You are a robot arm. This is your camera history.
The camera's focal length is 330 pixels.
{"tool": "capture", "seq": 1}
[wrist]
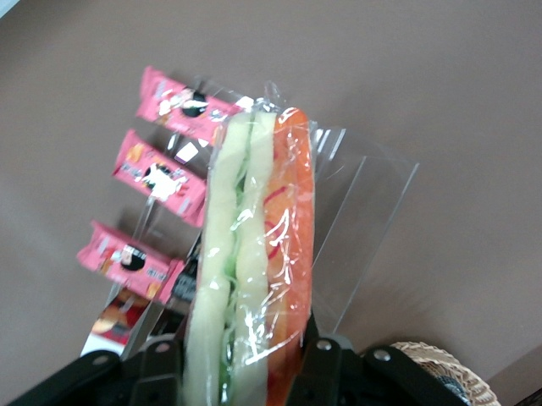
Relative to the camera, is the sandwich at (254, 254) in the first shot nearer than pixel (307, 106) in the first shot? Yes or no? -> Yes.
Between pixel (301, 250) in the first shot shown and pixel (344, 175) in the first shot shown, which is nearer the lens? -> pixel (301, 250) in the first shot shown
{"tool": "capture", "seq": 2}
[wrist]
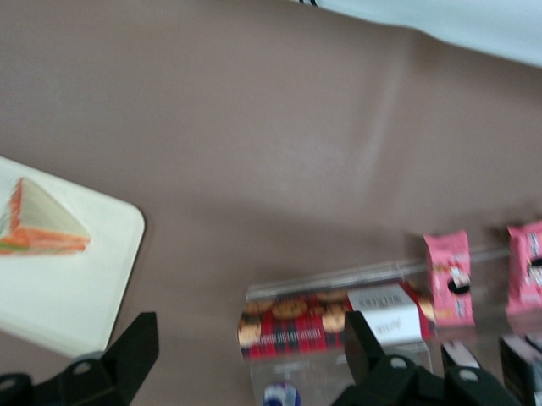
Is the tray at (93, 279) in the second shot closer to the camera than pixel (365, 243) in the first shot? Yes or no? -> No.
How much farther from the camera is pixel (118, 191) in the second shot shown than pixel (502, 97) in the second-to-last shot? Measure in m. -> 0.101
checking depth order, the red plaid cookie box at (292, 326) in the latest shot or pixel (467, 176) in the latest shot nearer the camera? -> red plaid cookie box at (292, 326) in the latest shot
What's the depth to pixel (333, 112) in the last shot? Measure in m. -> 0.490
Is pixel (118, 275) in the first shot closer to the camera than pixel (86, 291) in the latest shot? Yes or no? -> Yes.
